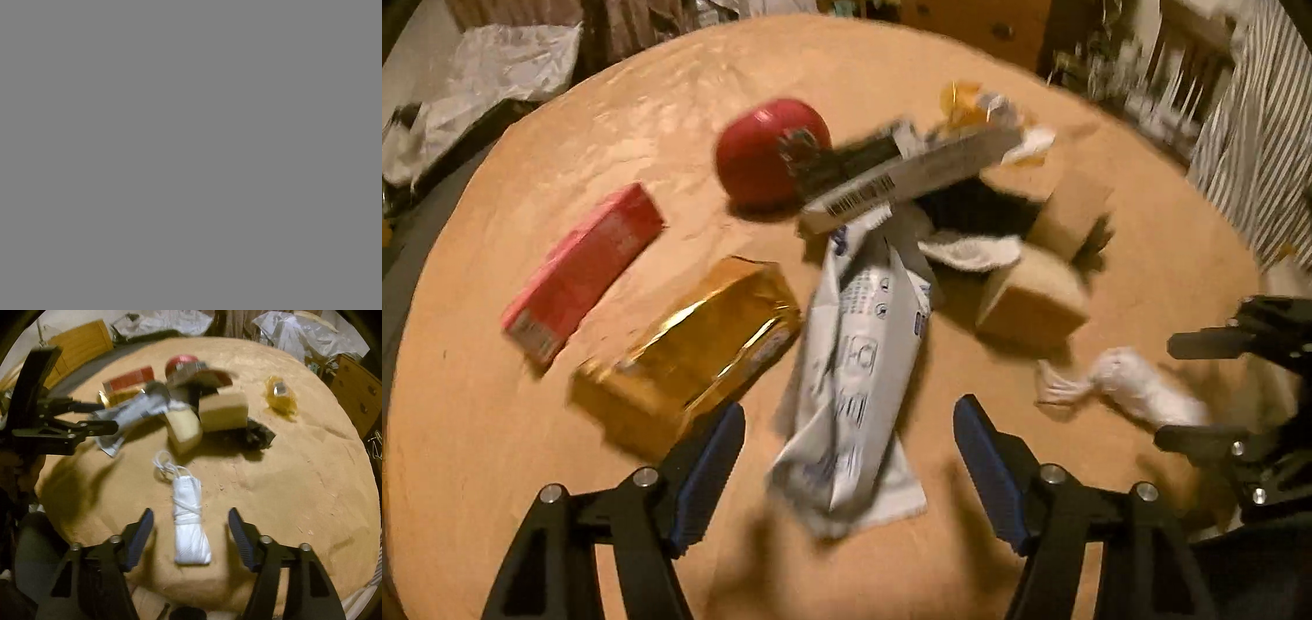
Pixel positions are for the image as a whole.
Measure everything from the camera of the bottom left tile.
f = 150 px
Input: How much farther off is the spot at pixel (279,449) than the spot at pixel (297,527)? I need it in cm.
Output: 5.3 cm.
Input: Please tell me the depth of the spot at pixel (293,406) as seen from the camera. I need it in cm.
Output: 17.9 cm.
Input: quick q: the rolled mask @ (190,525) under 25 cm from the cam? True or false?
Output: True.
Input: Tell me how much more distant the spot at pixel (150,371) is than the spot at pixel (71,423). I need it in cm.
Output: 16.9 cm.
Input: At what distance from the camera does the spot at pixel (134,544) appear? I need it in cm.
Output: 7.7 cm.
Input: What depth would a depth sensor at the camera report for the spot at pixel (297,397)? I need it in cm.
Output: 24.2 cm.
